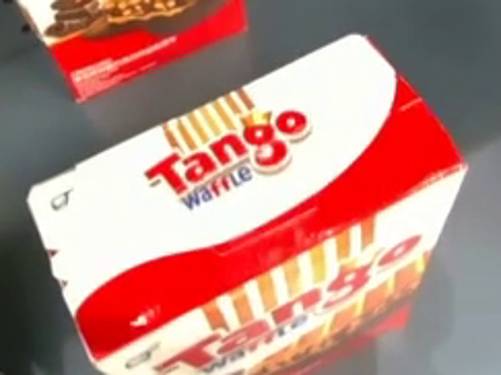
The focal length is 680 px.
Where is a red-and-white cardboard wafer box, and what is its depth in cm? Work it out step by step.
Position in the image: (240, 231)
Edge pixels: (80, 327), (450, 141)
Apparent size = sqrt((450 - 80)^2 + (327 - 141)^2) = 414 px
Real size: about 9.6 cm
Depth = focal length * real size / apparent size = 680 * 9.6 / 414 = 15.8 cm
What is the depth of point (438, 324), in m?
0.277
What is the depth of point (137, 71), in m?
0.351
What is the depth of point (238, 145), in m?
0.166
